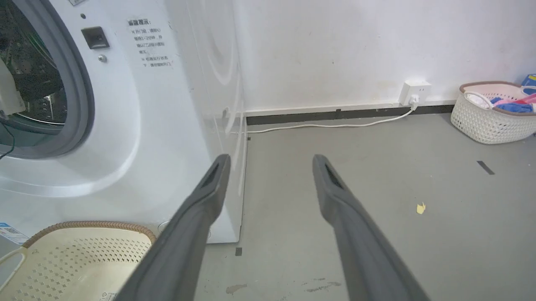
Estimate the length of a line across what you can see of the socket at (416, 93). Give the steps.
True size ≈ 11.5 cm
Endpoints: (400, 93), (430, 93)
Size in pixels = 430 - 400 = 30 px
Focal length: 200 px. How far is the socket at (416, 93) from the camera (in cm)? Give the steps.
Distance = focal length × true size / size in pixels = 200 × 11.5 / 30 = 76.7 cm
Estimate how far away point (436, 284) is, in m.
0.42
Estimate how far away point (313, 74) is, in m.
0.77
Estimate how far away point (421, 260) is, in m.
0.46
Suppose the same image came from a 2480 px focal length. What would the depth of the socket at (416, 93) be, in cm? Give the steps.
Distance = focal length × true size / size in pixels = 2480 × 11.5 / 30 = 950.7 cm
